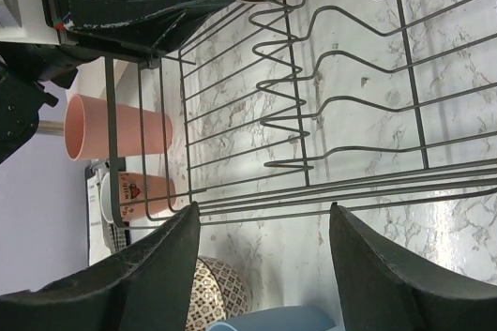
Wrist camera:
1. The gripper needs to line up with the small pale cup at (x=140, y=195); what side-to-side move does that take? I need it in cm. Return JSON. Positive means left.
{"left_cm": 16.9}
2. which way to nudge the arm for the salmon-pink tumbler at (x=129, y=129), left or right
Return JSON.
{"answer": "left"}
3. How much does the wrist need to advance for the fingertips to be even with the small pale cup at (x=140, y=195)? I need it in cm. Return JSON.
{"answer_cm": 20.3}
4. Distance of the salmon-pink tumbler at (x=129, y=129) from the lens? I need it in cm. Return JSON.
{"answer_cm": 49.2}
